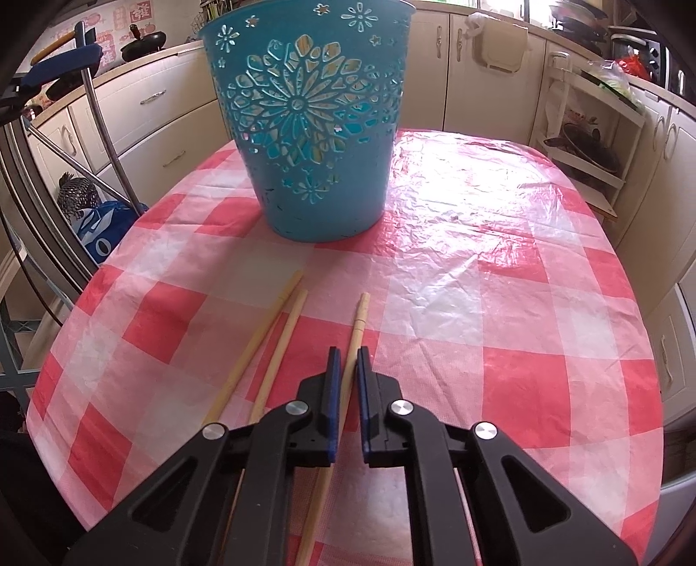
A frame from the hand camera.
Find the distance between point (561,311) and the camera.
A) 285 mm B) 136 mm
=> B
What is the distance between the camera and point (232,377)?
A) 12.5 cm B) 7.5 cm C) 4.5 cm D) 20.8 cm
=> A
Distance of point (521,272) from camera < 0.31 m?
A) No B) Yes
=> B
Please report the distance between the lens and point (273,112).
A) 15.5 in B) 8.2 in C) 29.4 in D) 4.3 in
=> D
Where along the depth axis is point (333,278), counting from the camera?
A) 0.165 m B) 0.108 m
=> A
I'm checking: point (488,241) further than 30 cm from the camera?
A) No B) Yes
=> A
